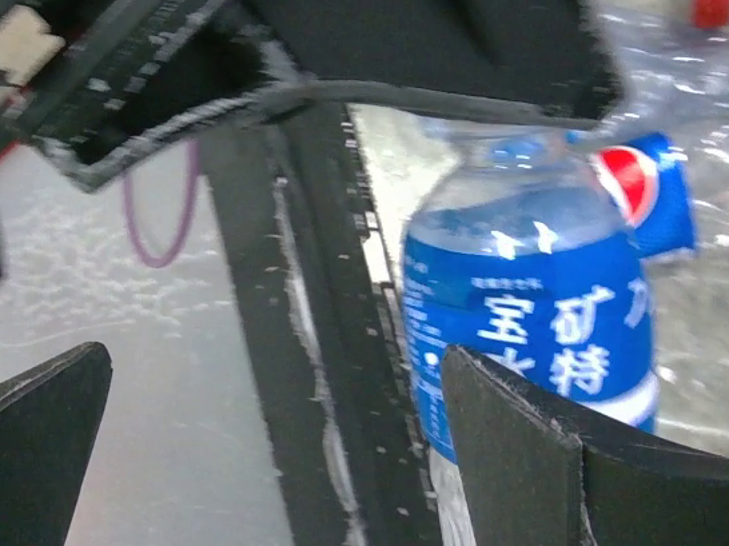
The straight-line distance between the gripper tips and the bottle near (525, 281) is 0.063 metres.
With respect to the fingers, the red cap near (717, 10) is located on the right.
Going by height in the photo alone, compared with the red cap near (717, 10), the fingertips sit lower.
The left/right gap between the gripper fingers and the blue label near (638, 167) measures 0.168 metres to the right.
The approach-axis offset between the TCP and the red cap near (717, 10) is 0.199 metres.
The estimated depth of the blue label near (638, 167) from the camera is 0.274 metres.
